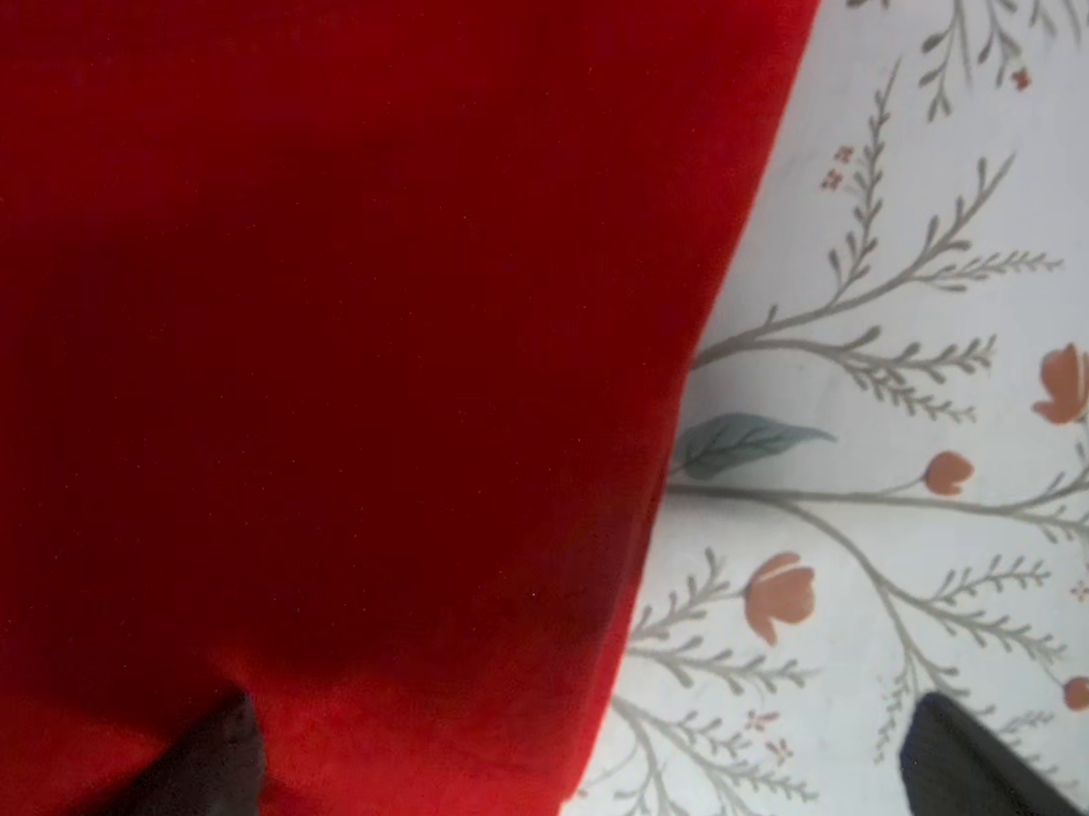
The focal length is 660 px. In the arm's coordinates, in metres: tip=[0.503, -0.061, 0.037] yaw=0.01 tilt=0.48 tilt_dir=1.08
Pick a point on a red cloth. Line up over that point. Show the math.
Red cloth: at (153, 282)
Spot straight below the gripper: (564, 711)
Offset right in the image ≈ -0.052 m
Offset up in the image ≈ 0.061 m
Image right, in the arm's axes = (cos(yaw), sin(yaw)) = (cos(0.01), sin(0.01)) = (1.000, 0.010)
Image up, in the arm's axes = (-sin(yaw), cos(yaw)) = (-0.010, 1.000)
Move = offset right * image right + offset up * image up = -0.052 * (1.000, 0.010) + 0.061 * (-0.010, 1.000) = (-0.053, 0.060) m
New position = tip + move = (0.503, -0.061) + (-0.053, 0.060) = (0.450, -0.001) m
Distance to move = sqrt((-0.053)^2 + 0.060^2) = 0.080 m
Lined up before the move (within 0.02 m)? 0.080 >= 0.02, so no
